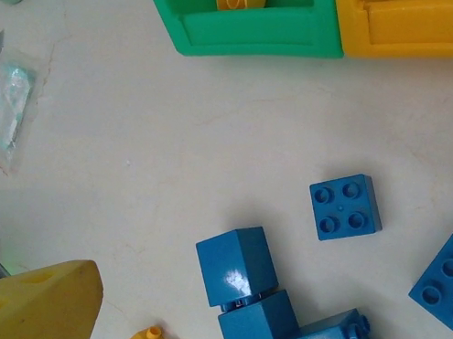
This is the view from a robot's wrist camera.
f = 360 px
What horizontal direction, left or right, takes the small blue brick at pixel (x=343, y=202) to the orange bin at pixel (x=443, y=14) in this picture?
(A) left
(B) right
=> B
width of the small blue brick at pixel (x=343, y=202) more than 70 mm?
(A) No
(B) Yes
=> A
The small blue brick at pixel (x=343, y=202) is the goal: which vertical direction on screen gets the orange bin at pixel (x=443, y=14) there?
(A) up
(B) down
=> B
